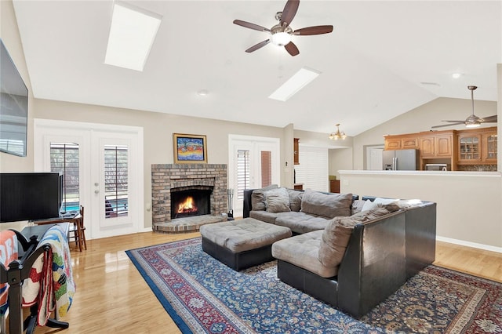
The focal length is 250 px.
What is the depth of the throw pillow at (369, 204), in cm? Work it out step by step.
Opposite edges: (361, 210), (377, 205)
Physical span ~ 25.2 cm
Span in pixels = sqrt((377 - 361)**2 + (210 - 205)**2) = 17 px
Depth = focal length * physical span / span in pixels = 250 * 25.2 / 17 = 370.6 cm
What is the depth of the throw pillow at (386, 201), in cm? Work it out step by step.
Opposite edges: (374, 199), (399, 201)
Physical span ~ 33.8 cm
Span in pixels = sqrt((399 - 374)**2 + (201 - 199)**2) = 25 px
Depth = focal length * physical span / span in pixels = 250 * 33.8 / 25 = 338.0 cm
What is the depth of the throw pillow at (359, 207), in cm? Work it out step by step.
Opposite edges: (360, 199), (354, 214)
Physical span ~ 25.7 cm
Span in pixels = sqrt((360 - 354)**2 + (214 - 199)**2) = 16 px
Depth = focal length * physical span / span in pixels = 250 * 25.7 / 16 = 401.6 cm
